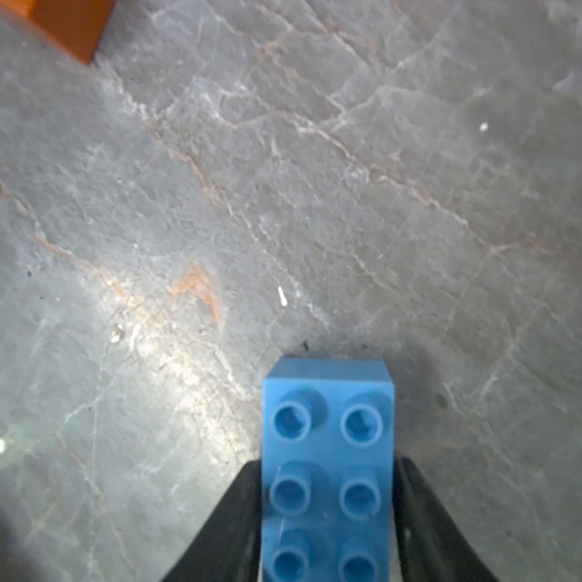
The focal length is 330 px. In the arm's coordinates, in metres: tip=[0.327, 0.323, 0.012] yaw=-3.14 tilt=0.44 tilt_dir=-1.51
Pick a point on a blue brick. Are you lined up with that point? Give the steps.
Blue brick: pixel (327, 454)
Going straight down, the gripper lands at: (329, 476)
Gap right in the picture ~ 0.000 m
Gap up in the picture ~ 0.014 m
Picture right, in the arm's axes = (cos(yaw), sin(yaw)) = (cos(-3.14), sin(-3.14)) = (-1.000, -0.002)
Picture up, in the arm's axes = (-sin(yaw), cos(yaw)) = (0.002, -1.000)
Move = gap right * picture right + gap up * picture up = 0.000 * (-1.000, -0.002) + 0.014 * (0.002, -1.000) = (0.000, -0.014) m
Target = tip + move = (0.327, 0.323) + (0.000, -0.014) = (0.327, 0.309) m
Distance to move = sqrt(0.000**2 + (-0.014)**2) = 0.014 m
Lined up (within 0.02 m)? 0.014 < 0.02, so yes
